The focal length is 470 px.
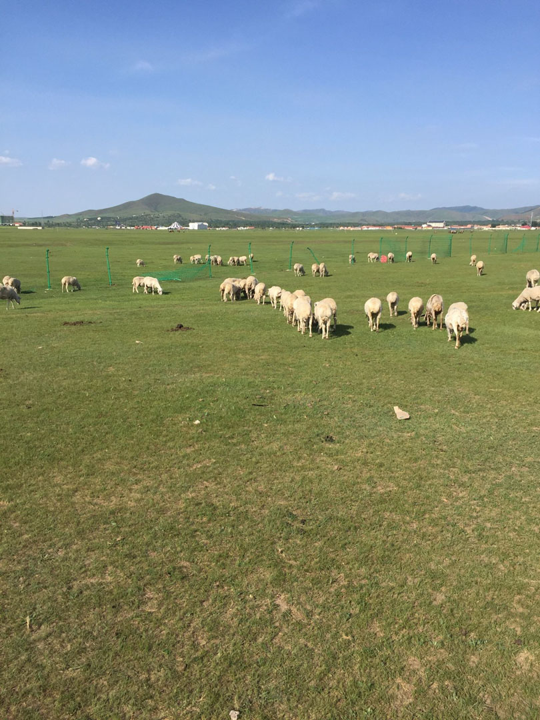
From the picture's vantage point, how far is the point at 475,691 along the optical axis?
14.1 ft

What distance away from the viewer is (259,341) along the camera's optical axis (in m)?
17.0

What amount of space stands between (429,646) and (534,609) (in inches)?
53.9

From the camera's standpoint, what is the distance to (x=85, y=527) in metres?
6.51

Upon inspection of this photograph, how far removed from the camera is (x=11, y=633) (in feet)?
15.8

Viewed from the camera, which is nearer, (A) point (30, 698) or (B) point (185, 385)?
(A) point (30, 698)

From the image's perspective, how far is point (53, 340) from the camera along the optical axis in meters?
17.0

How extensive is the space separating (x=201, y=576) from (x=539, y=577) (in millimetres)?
4006

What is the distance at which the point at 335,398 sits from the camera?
11.3 metres

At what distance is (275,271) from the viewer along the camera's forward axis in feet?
135

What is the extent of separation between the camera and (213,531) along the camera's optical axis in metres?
6.43

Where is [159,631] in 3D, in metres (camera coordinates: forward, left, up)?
(4.88, 1.15, -2.80)

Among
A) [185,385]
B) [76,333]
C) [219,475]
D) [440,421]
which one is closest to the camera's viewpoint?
[219,475]

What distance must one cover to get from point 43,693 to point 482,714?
388 centimetres

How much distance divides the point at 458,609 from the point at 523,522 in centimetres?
212

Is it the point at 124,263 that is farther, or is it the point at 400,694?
the point at 124,263

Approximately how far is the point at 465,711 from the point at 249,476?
4.38 m

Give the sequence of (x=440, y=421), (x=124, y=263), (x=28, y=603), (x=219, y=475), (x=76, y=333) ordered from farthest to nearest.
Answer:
(x=124, y=263) → (x=76, y=333) → (x=440, y=421) → (x=219, y=475) → (x=28, y=603)

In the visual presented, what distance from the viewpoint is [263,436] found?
9.28 m

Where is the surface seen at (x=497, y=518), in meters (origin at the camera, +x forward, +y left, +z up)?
(6.69, -3.22, -2.24)

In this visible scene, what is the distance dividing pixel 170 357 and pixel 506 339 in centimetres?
1179

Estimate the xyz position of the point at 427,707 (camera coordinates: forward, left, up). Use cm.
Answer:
(415, -138, -305)

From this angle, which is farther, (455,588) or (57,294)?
(57,294)
